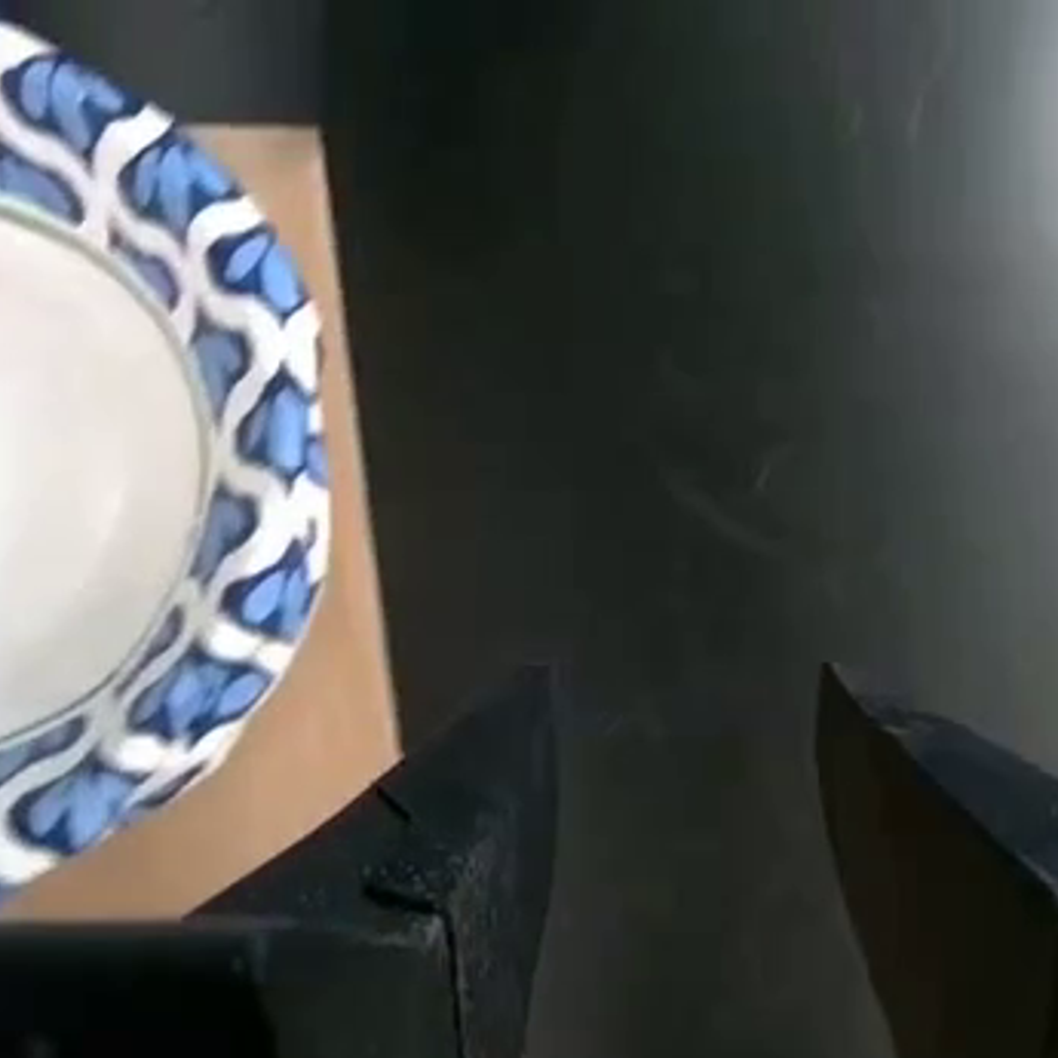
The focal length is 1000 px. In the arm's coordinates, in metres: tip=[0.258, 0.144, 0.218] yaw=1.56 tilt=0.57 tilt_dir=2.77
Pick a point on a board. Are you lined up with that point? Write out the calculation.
Board: at (323, 676)
Going straight down, the gripper lands at: (500, 717)
Error right in the image ≈ -0.053 m
Error up in the image ≈ 0.010 m
Image right, in the arm's axes = (cos(yaw), sin(yaw)) = (cos(1.56), sin(1.56)) = (0.011, 1.000)
Image up, in the arm's axes = (-sin(yaw), cos(yaw)) = (-1.000, 0.011)
Move = error right · image right + error up · image up = -0.053 · (0.011, 1.000) + 0.010 · (-1.000, 0.011) = (-0.011, -0.053) m
Target = tip + move = (0.258, 0.144) + (-0.011, -0.053) = (0.247, 0.091) m
Distance to move = √((-0.011)² + (-0.053)²) = 0.054 m
Lined up (within 0.02 m)? 0.054 ≥ 0.02, so no
